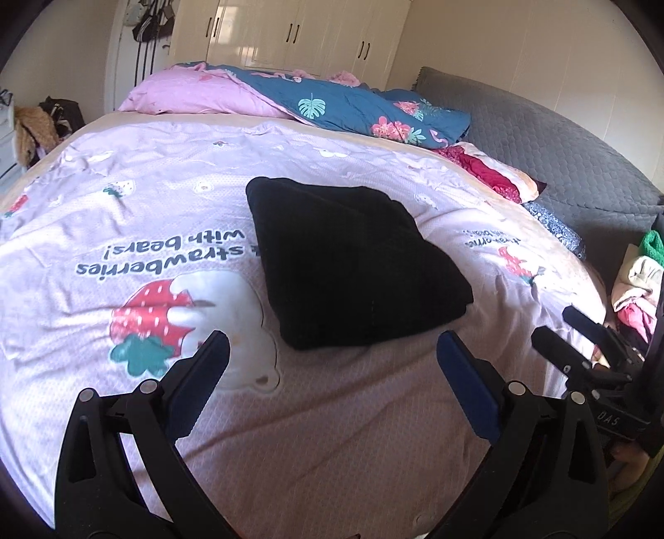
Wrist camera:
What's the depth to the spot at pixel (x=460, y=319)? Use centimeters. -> 25.3 centimeters.
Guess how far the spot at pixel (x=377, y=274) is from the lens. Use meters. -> 0.211 meters.
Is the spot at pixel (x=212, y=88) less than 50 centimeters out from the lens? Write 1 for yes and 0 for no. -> 0
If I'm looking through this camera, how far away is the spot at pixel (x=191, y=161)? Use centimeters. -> 40.7 centimeters.
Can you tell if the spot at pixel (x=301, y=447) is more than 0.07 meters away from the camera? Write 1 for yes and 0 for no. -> 1
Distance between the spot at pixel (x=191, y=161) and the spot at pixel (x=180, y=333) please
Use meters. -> 0.369 meters.
